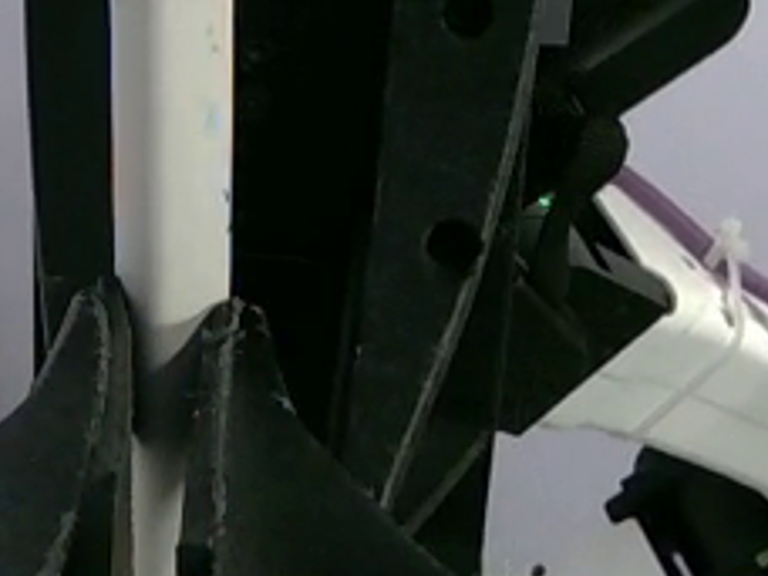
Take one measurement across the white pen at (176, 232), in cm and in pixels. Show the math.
True size ≈ 1.2 cm
Opposite edges: (116, 232), (227, 232)
Size in pixels = 227 − 116 = 111 px
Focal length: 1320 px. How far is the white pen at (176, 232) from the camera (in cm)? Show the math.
Distance = focal length × true size ÷ size in pixels = 1320 × 1.2 ÷ 111 = 14.3 cm
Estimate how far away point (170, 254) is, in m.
0.138
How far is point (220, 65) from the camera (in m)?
0.137
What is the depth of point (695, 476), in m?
0.505
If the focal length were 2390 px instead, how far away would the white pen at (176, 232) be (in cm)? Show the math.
Distance = focal length × true size ÷ size in pixels = 2390 × 1.2 ÷ 111 = 25.8 cm
